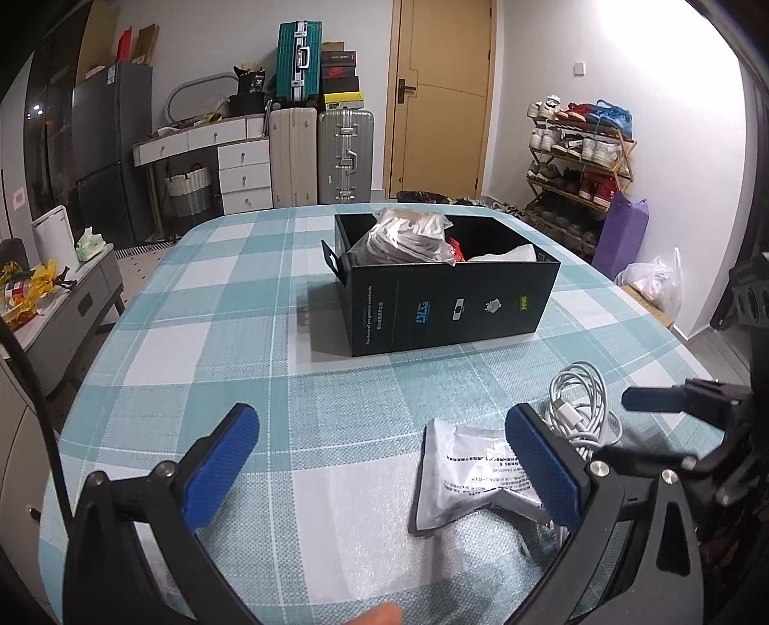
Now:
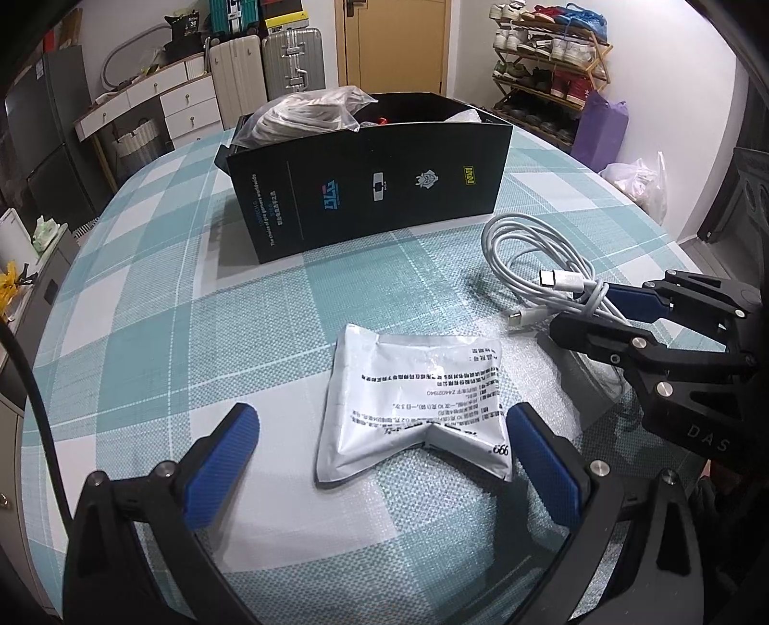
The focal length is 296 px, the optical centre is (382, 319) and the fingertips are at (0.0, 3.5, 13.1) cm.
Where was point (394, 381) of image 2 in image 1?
[470, 461]
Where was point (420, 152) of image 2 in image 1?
[493, 284]
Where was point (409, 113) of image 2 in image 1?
[473, 235]
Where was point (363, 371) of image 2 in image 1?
[447, 453]
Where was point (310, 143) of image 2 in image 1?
[418, 270]
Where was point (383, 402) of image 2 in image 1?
[462, 475]
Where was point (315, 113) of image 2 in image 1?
[422, 242]
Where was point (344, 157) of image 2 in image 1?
[440, 284]
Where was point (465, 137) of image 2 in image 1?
[525, 274]
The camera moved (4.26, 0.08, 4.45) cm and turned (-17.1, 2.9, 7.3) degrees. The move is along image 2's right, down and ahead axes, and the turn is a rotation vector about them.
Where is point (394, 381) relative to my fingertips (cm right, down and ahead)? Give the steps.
In image 1: (470, 461)
Lens distortion: too large to triangulate
Estimated depth ≈ 11.9 cm
Right of the camera = (x - centre x) · depth / focal length = (394 - 382) · 11.9 / 296 = 0.5 cm
Down from the camera = (y - centre y) · depth / focal length = (381 - 319) · 11.9 / 296 = 2.5 cm
From the fingertips = (right, down, depth) - fingertips = (0.5, 2.5, 11.9) - (0.0, 3.5, 13.1) = (0.5, -1.0, -1.2) cm
If I closed now, would that point be between the fingertips? maybe
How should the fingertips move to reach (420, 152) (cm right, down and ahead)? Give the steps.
In image 1: (493, 284)
Lens distortion: large, but it mostly cancels out here
Corrected for the turn = (493, 284) rotated by (17.1, -2.9, -7.3) degrees = (474, 175)
Disparity in x = 474 - 420 = 54 px
Pixels from centre = 474 - 382 = 92 px
Depth = (focal length · move right - pixels from centre · move ahead) / disparity = (296 · 4.26 - 92 · 4.45) / 54 = (1260.96 - 409.4) / 54 = 851.56 / 54 = 15.8 cm
Right of the camera ≈ 2.3 cm
Down from the camera ≈ -10.2 cm
From the fingertips = (right, down, depth) - fingertips = (2.3, -10.2, 15.8) - (0.0, 3.5, 13.1) = (2.3, -13.7, 2.7) cm
If I closed now, would that point be between the fingertips? no
